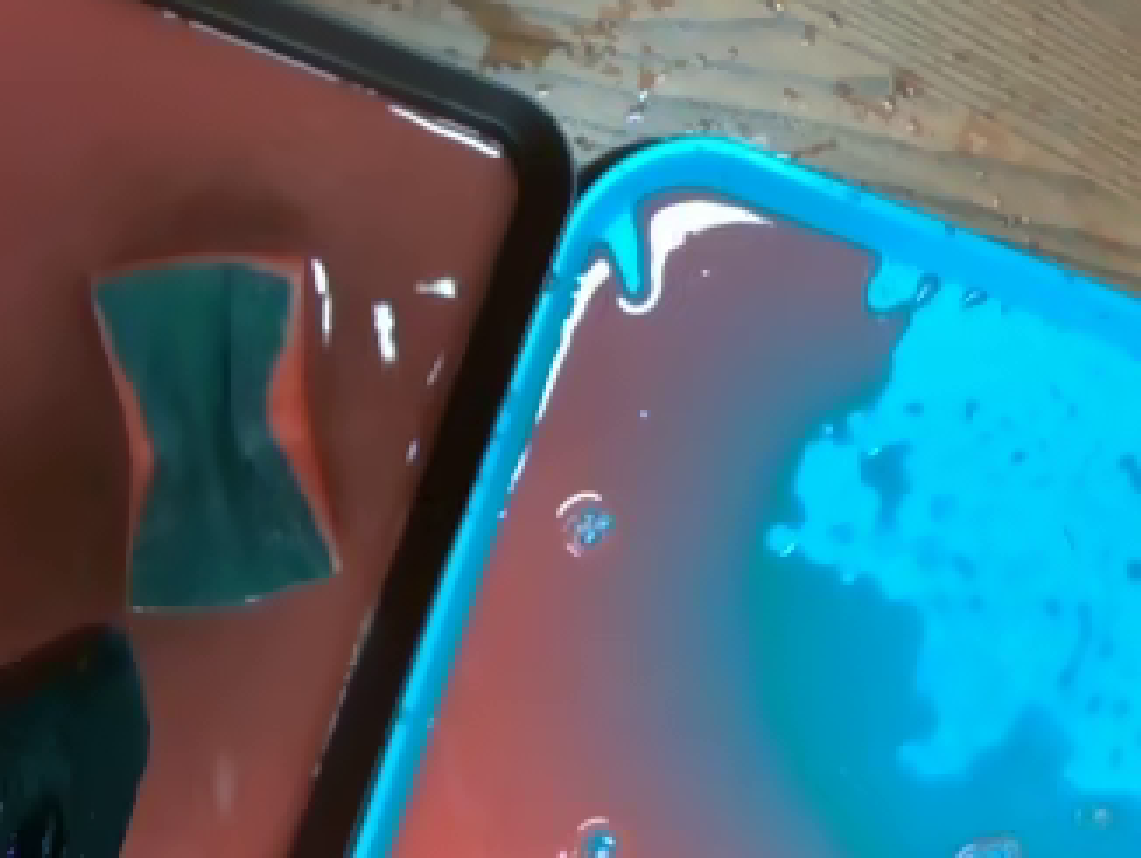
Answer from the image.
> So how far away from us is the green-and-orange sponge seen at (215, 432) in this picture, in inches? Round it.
12 inches
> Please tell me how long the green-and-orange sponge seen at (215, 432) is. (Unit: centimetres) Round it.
9 centimetres
